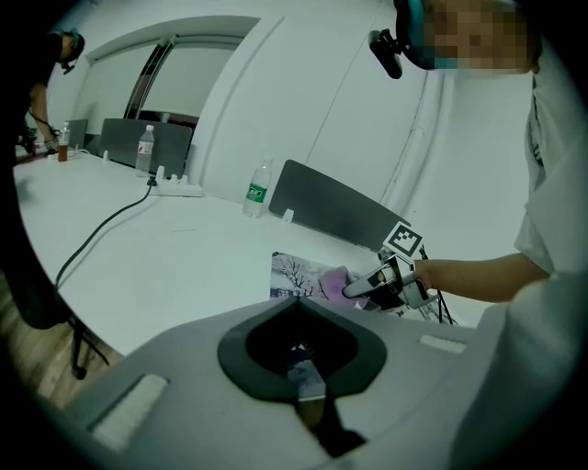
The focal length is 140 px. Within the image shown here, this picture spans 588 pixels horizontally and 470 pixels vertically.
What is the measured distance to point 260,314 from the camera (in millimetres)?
75

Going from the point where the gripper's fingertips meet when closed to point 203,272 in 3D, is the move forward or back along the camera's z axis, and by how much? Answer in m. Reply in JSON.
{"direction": "forward", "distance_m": 0.089}

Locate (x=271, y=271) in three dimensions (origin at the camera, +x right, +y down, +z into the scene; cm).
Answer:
(-5.3, 8.3, 27.8)

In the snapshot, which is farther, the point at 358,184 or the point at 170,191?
the point at 358,184

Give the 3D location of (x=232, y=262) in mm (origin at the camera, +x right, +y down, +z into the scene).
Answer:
(-124, 62, 252)

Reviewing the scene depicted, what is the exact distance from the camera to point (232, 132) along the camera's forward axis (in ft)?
1.751

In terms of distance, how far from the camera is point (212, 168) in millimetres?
584

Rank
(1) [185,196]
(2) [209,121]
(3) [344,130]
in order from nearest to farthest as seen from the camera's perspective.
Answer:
(1) [185,196], (2) [209,121], (3) [344,130]

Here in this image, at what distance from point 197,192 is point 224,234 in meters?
0.289

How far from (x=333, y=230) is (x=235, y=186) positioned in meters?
0.534

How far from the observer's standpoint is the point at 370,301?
24.3cm

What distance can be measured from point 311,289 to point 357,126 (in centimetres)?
79.2

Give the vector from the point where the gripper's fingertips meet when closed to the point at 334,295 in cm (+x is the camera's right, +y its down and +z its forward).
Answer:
(6.8, 7.5, 14.9)

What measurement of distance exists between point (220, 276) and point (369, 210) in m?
0.672

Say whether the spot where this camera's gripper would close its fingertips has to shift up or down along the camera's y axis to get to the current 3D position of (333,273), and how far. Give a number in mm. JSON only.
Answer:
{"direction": "down", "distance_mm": 36}

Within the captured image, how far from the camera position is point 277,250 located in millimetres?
368

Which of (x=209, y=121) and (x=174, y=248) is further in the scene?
(x=209, y=121)

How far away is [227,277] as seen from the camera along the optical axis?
21.4cm

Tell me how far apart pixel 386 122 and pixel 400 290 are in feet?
2.866

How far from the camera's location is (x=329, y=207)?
0.613 m

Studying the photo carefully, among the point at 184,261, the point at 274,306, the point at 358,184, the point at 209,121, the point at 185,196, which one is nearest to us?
the point at 274,306

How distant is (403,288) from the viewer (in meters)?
0.204

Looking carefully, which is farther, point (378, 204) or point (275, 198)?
point (378, 204)

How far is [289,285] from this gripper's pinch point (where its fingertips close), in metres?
0.163

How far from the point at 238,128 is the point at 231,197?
342mm

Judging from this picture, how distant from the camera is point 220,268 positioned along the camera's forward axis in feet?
0.740

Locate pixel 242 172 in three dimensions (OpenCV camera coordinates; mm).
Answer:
(-265, -287, 615)
